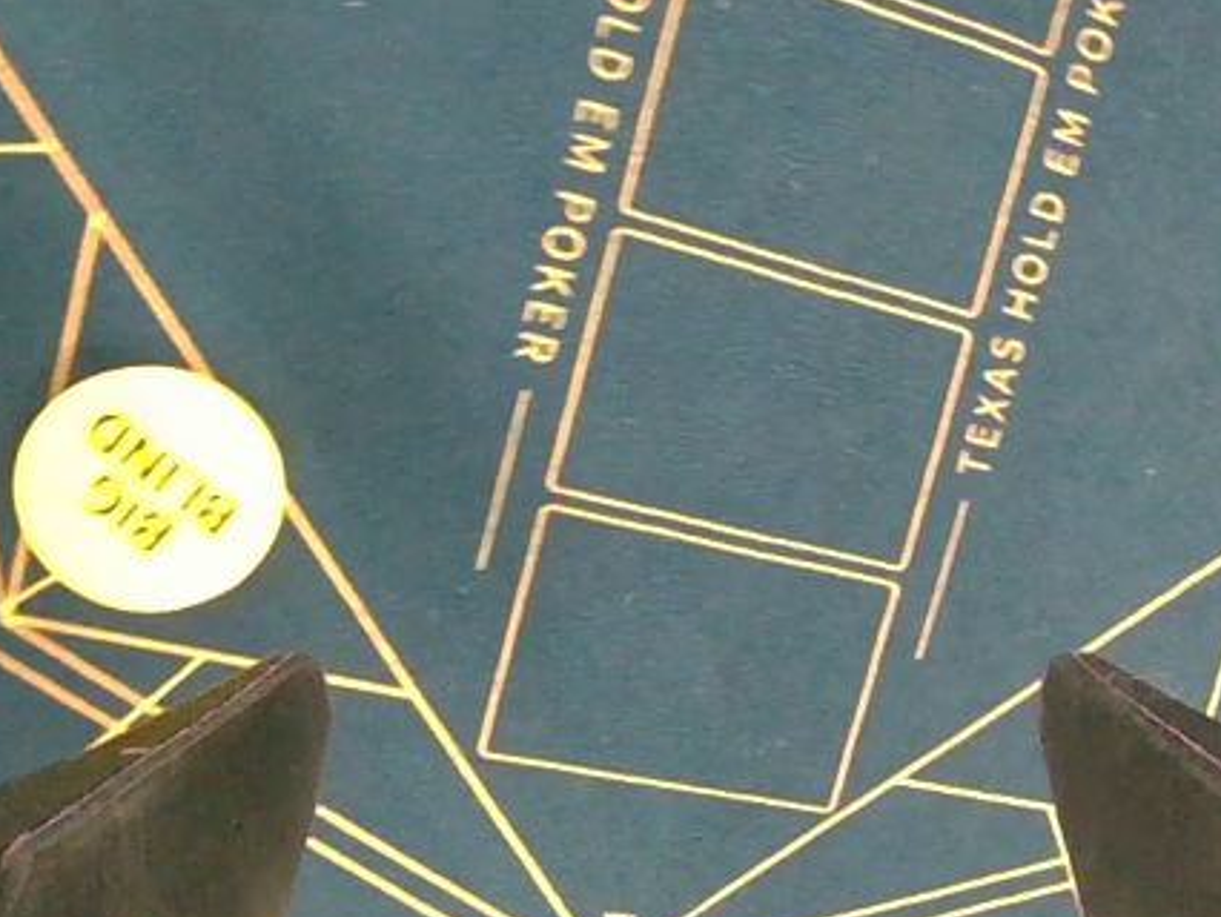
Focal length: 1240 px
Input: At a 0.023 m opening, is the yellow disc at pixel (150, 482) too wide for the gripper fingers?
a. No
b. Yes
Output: b. Yes
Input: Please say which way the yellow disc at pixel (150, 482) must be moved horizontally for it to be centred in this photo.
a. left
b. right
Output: b. right
